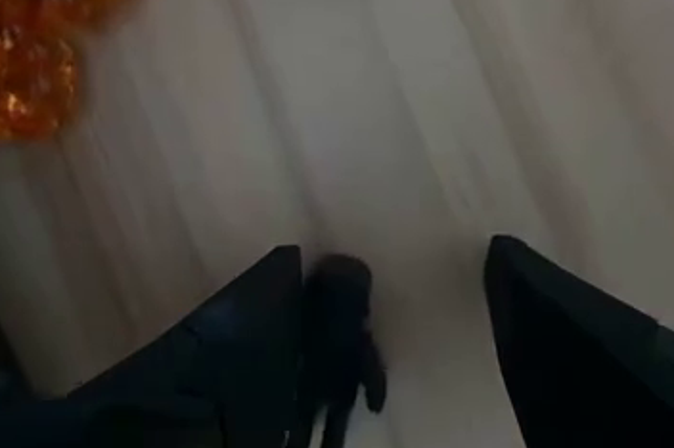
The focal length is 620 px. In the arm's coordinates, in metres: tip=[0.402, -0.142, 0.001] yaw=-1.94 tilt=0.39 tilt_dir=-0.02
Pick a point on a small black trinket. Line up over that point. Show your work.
Small black trinket: pixel (337, 355)
Spot straight below the gripper: (393, 272)
Gap right in the picture ≈ -0.009 m
Gap up in the picture ≈ -0.014 m
Picture right, in the arm's axes = (cos(yaw), sin(yaw)) = (cos(-1.94), sin(-1.94)) = (-0.361, -0.933)
Picture up, in the arm's axes = (-sin(yaw), cos(yaw)) = (0.933, -0.361)
Move = gap right × picture right + gap up × picture up = -0.009 × (-0.361, -0.933) + (-0.014) × (0.933, -0.361) = (-0.010, 0.013) m
Target = tip + move = (0.402, -0.142) + (-0.010, 0.013) = (0.392, -0.129) m
Length of the move = √((-0.010)² + 0.013²) = 0.016 m
Lined up before moving (within 0.02 m)? 0.016 < 0.02, so yes
